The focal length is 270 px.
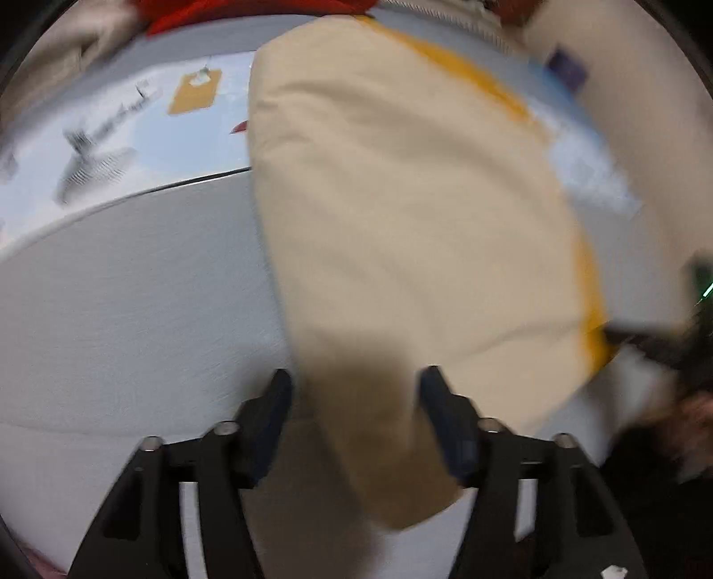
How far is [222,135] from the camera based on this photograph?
8.19 inches

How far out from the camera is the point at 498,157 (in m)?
0.180

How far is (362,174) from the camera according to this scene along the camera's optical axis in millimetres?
152

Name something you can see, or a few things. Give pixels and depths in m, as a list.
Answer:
- grey bed cover [133,302]: 0.173 m

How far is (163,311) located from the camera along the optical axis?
0.584ft

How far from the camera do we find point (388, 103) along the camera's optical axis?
157 mm

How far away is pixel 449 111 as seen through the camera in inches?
6.83

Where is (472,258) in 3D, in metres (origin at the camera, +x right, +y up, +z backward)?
(0.071, 0.027, -0.154)

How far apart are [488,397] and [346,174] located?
6.20 inches

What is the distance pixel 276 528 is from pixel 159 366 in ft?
0.496

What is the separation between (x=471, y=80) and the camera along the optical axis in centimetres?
20.5

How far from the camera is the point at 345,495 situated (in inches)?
6.56

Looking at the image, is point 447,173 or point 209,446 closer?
point 209,446

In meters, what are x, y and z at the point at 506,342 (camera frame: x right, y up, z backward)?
(0.093, -0.024, -0.149)

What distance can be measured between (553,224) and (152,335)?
0.347m

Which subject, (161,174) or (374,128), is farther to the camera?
(161,174)

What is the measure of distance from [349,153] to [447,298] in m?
0.106

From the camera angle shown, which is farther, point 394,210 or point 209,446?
point 394,210
